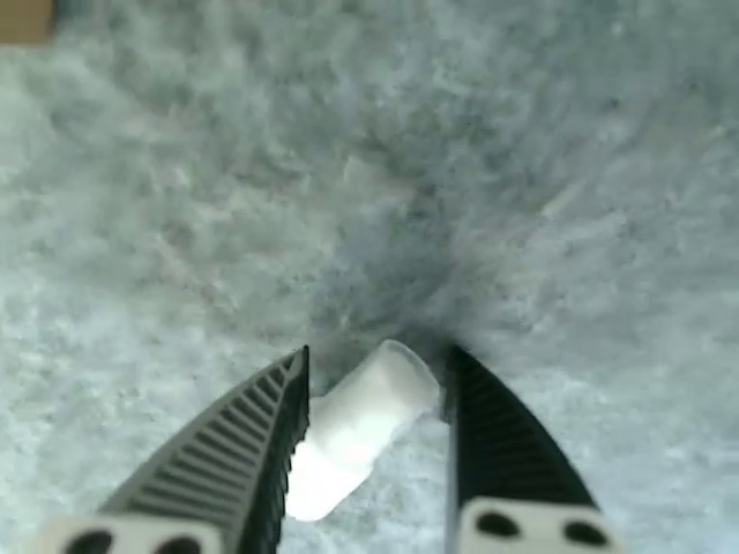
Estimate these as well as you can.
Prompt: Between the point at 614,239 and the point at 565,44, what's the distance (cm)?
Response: approx. 4.7 cm

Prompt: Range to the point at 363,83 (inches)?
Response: approx. 4.8 in

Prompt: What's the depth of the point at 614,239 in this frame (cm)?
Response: approx. 12.7 cm

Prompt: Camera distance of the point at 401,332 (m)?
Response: approx. 0.148 m

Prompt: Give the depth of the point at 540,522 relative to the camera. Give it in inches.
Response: approx. 3.0 in

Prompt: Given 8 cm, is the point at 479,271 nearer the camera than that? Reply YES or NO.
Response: NO

